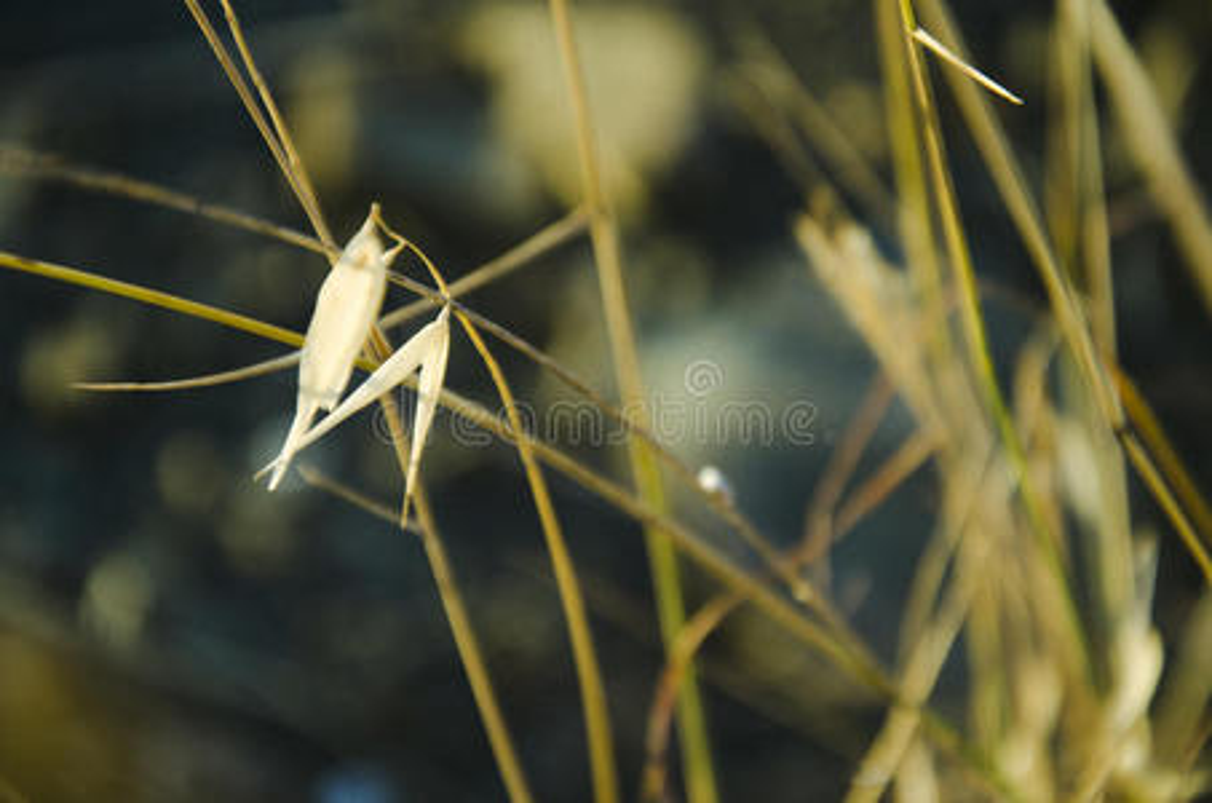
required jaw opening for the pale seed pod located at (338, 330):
4 millimetres.
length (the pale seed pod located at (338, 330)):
22 millimetres.
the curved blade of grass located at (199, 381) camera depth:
112 millimetres.
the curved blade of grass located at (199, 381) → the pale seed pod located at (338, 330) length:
11 millimetres.
